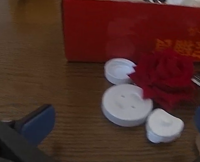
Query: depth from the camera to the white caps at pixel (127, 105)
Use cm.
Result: Approximately 18.7 cm.
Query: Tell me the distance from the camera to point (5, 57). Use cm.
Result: Approximately 24.7 cm.
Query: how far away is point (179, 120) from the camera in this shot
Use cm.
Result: Approximately 17.5 cm.
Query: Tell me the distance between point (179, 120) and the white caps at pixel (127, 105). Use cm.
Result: Approximately 4.4 cm.
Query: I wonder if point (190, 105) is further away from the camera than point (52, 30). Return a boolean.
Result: False
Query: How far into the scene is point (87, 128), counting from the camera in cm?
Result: Approximately 18.1 cm.
